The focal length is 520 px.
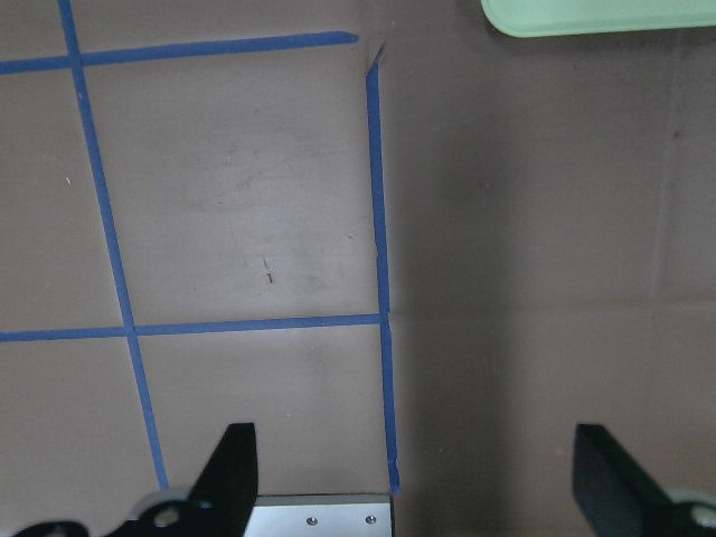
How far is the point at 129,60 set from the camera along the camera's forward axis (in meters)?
0.423

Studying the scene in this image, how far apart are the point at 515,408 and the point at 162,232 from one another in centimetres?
37.0

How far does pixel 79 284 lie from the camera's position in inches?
19.09

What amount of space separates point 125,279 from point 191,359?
0.097 m

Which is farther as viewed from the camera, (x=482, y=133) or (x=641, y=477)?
(x=482, y=133)

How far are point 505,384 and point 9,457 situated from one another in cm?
52.0

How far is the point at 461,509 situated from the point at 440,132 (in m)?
0.383

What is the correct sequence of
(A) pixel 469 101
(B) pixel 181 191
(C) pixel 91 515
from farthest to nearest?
(C) pixel 91 515 → (B) pixel 181 191 → (A) pixel 469 101

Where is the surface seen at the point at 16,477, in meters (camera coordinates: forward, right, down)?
(0.556, -0.376, 0.224)

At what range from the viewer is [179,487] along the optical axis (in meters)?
0.531

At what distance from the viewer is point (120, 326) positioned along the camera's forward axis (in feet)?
1.631

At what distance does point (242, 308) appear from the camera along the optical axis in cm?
48.6

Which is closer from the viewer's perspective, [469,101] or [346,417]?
[469,101]

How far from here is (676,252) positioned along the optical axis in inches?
17.92

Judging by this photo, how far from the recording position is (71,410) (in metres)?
0.527

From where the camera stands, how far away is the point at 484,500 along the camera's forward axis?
0.541 meters

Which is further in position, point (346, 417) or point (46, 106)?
point (346, 417)

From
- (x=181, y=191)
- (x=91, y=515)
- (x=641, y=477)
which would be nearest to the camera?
(x=641, y=477)

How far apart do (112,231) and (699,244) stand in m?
0.518

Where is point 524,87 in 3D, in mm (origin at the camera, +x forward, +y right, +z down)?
(419, 126, -145)

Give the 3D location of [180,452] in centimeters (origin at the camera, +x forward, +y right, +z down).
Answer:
(53.7, -19.2, 19.0)

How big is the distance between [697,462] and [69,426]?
2.086 feet

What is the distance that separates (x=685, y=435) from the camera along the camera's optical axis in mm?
510
